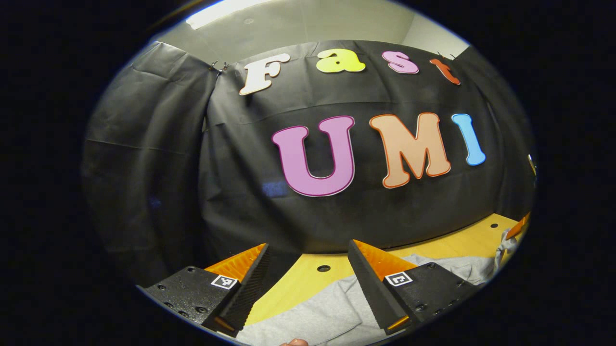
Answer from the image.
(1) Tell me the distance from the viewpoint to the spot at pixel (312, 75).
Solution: Looking through the camera, the spot at pixel (312, 75) is about 62.9cm away.
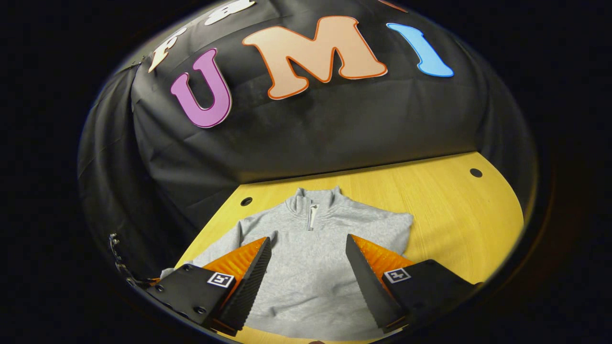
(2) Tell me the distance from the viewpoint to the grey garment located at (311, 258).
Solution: Looking through the camera, the grey garment located at (311, 258) is about 25.0cm away.
